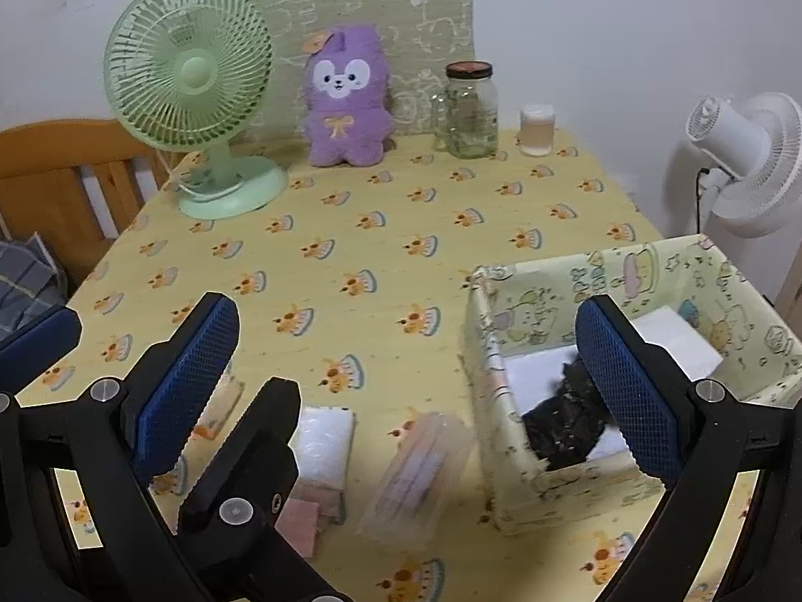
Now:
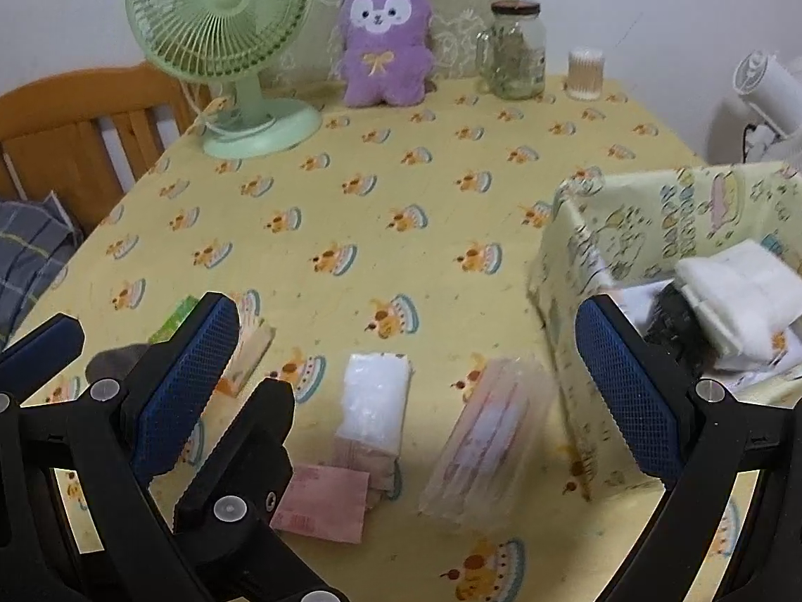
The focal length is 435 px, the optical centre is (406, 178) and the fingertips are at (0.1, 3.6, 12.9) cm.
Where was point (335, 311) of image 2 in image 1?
[294, 368]
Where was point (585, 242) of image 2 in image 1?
[486, 328]
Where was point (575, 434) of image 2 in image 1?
[487, 476]
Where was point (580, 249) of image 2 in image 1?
[481, 334]
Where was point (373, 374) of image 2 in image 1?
[323, 424]
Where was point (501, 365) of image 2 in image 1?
[430, 418]
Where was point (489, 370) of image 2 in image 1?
[419, 422]
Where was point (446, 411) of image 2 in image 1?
[382, 455]
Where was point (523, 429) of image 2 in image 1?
[443, 471]
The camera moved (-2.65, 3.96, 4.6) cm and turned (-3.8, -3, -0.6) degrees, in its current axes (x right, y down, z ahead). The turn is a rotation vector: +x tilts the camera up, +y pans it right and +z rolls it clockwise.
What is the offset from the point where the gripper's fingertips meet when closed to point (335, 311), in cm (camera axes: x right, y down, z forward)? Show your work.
Match in image 1: (294, 368)
Lens distortion: too large to triangulate
Depth by eye ≈ 29.3 cm
Right of the camera ≈ -4.9 cm
Down from the camera ≈ 9.4 cm
Offset = (right, down, depth) − fingertips = (-4.9, 9.4, 29.3) − (0.1, 3.6, 12.9) = (-5.0, 5.8, 16.4) cm
Is that point where the fingertips would close? no
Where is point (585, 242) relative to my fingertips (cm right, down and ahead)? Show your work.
Match in image 1: (486, 328)
Lens distortion: too large to triangulate
Depth by eye ≈ 18.5 cm
Right of the camera ≈ 8.2 cm
Down from the camera ≈ 2.9 cm
Offset = (right, down, depth) − fingertips = (8.2, 2.9, 18.5) − (0.1, 3.6, 12.9) = (8.1, -0.7, 5.6) cm
Is that point where the fingertips would close? no
